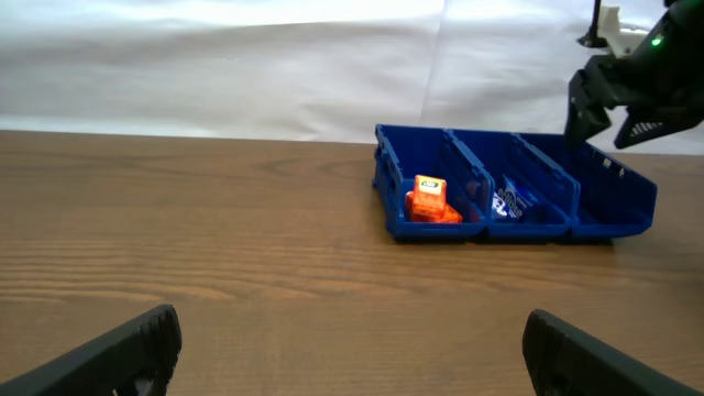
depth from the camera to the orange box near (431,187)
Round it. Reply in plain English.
The camera is 41 centimetres from the orange box near (431,187).

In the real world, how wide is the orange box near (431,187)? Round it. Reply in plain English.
About 3 centimetres.

